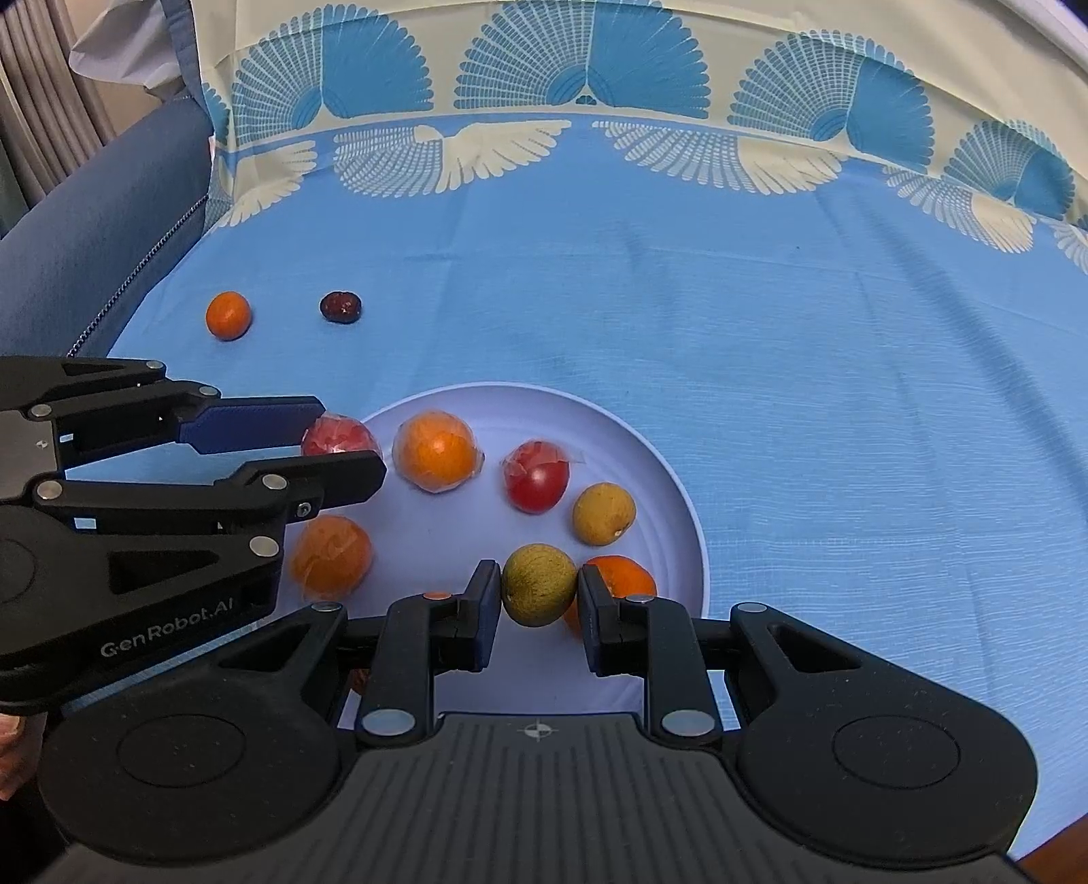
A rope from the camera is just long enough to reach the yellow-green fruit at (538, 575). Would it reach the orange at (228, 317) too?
no
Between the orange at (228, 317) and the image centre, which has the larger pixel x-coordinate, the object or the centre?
the centre
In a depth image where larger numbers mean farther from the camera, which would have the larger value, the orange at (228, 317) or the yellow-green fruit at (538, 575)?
the orange
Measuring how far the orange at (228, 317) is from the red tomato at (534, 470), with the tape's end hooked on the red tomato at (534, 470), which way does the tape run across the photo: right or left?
left
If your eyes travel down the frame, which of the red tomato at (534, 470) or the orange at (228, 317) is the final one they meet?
the red tomato
